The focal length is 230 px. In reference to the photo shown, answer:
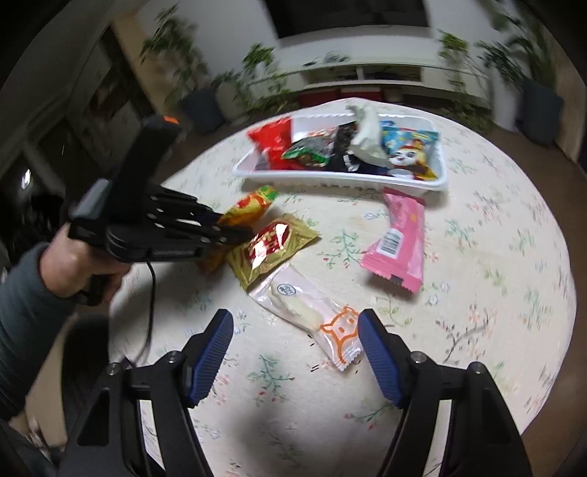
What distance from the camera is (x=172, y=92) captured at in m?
1.884

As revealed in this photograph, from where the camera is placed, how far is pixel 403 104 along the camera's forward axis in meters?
1.425

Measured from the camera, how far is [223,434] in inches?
4.94

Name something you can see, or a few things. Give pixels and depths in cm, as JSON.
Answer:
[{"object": "low white media cabinet", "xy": [367, 69], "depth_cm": 133.1}]

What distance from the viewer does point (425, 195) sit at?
8.49 inches

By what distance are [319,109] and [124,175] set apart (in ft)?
1.510

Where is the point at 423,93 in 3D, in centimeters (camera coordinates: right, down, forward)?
(114.4, -143.3, 136.9)

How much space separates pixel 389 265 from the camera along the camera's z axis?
154 millimetres

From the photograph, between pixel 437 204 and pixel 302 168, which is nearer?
pixel 437 204

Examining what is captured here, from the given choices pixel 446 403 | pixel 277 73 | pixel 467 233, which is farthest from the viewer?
pixel 277 73

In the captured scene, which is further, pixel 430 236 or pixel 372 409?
pixel 430 236

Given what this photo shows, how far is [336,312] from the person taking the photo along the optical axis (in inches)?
6.29

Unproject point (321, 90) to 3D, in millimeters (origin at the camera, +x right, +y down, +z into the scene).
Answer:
(238, -1458, 1592)

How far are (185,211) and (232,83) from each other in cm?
221.0

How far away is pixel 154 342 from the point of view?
19.5cm

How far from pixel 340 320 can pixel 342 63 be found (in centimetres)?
194.8

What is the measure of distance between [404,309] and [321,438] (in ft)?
0.370

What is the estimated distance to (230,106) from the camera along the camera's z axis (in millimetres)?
1826
